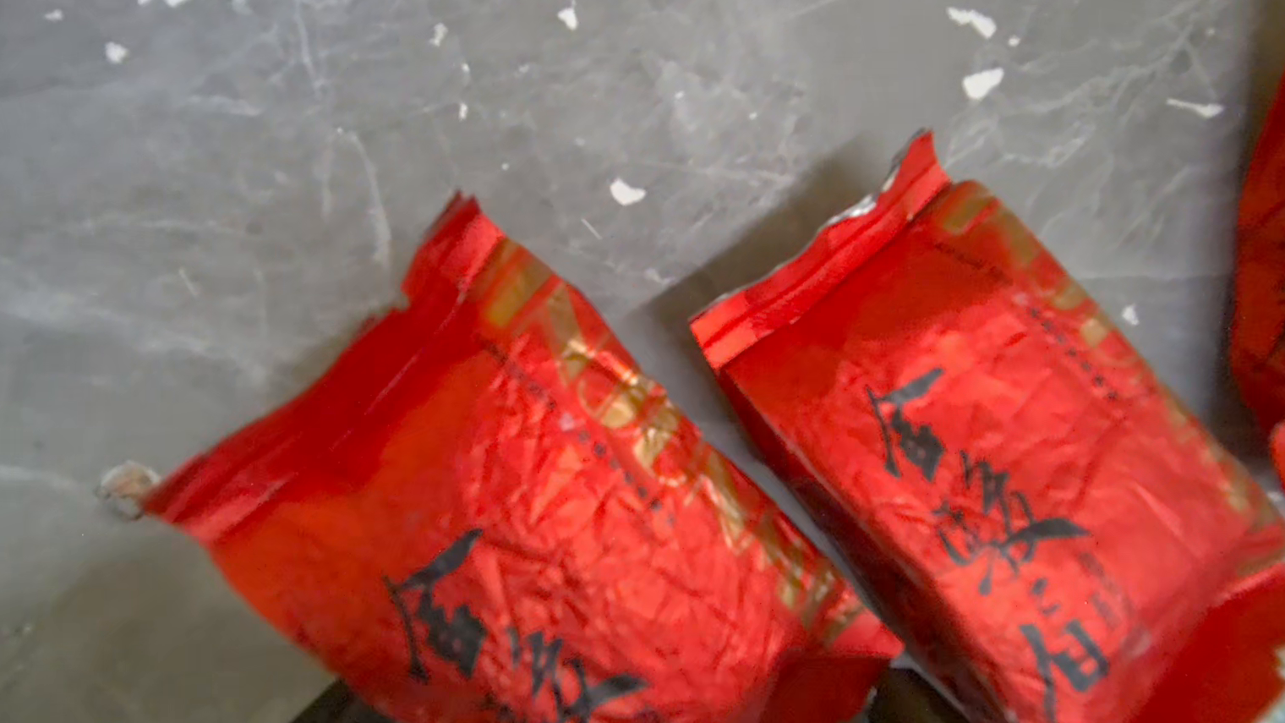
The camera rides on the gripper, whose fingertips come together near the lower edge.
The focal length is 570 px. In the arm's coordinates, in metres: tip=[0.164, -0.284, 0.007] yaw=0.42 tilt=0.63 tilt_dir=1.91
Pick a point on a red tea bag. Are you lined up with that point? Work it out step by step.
Red tea bag: pixel (479, 518)
Spot straight below the gripper: (622, 699)
Offset right in the image ~ -0.021 m
Offset up in the image ~ 0.030 m
Image right, in the arm's axes = (cos(yaw), sin(yaw)) = (cos(0.42), sin(0.42)) = (0.913, 0.408)
Image up, in the arm's axes = (-sin(yaw), cos(yaw)) = (-0.408, 0.913)
Move = offset right * image right + offset up * image up = -0.021 * (0.913, 0.408) + 0.030 * (-0.408, 0.913) = (-0.031, 0.019) m
Target = tip + move = (0.164, -0.284) + (-0.031, 0.019) = (0.133, -0.265) m
Distance to move = sqrt((-0.031)**2 + 0.019**2) = 0.036 m
Lined up (within 0.02 m)? 0.036 >= 0.02, so no
